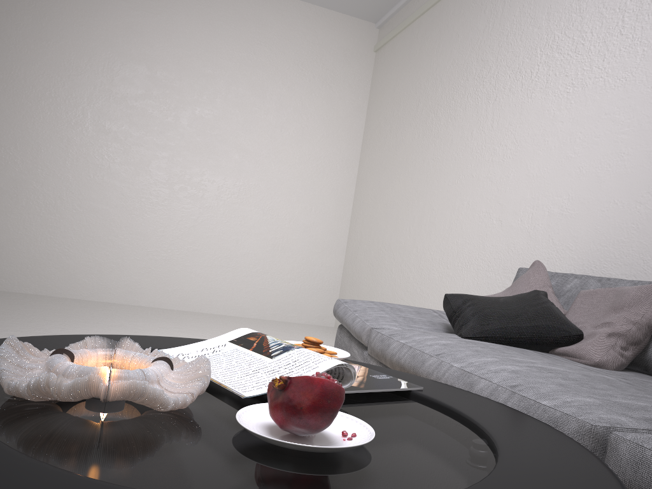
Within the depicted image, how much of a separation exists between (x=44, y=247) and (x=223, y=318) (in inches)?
65.5

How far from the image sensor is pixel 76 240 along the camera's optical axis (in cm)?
501

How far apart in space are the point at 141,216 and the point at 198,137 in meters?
0.91

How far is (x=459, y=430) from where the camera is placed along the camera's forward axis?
0.80 m

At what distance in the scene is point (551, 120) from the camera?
10.1ft

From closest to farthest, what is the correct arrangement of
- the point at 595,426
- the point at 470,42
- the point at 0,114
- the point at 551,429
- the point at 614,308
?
the point at 551,429 < the point at 595,426 < the point at 614,308 < the point at 470,42 < the point at 0,114

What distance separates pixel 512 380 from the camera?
133 cm

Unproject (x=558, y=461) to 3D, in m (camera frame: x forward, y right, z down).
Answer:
(0.69, 0.26, 0.27)

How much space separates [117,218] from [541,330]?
14.1 feet

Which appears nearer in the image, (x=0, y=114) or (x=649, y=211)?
(x=649, y=211)

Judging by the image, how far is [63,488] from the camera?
43cm

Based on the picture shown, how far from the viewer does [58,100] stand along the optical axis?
495 centimetres

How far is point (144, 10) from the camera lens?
5171mm

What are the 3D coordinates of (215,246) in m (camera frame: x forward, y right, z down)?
(5.43, -1.28, 0.02)

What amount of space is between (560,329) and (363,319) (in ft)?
2.31

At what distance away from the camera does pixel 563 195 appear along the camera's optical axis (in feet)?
9.48

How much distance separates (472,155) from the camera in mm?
3789

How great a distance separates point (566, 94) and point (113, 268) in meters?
4.05

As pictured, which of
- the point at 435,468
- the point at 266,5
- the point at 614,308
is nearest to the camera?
the point at 435,468

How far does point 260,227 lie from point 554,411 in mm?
4654

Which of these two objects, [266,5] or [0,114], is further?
[266,5]

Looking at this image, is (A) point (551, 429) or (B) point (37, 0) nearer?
(A) point (551, 429)

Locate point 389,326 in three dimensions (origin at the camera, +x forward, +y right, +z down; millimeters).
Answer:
(2092, 154, 303)
